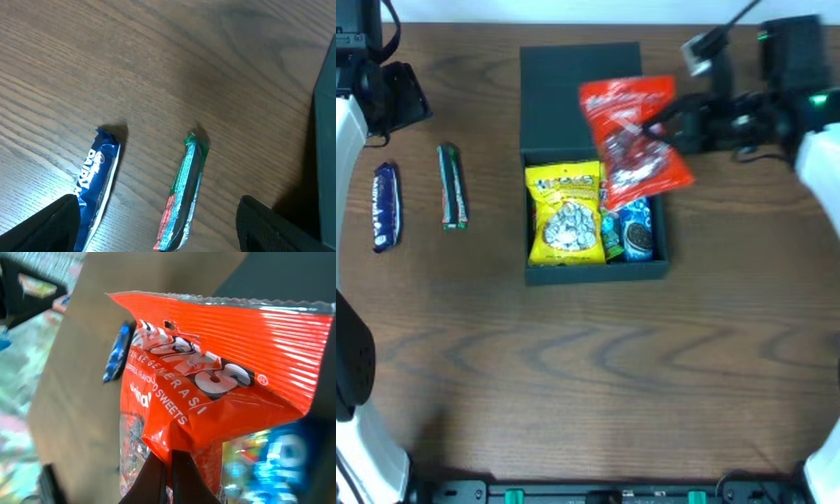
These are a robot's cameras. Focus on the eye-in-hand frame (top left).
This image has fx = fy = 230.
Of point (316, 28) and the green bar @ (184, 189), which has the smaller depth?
the green bar @ (184, 189)
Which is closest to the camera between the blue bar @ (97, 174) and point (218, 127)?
the blue bar @ (97, 174)
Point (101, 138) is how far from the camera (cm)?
24.4 cm
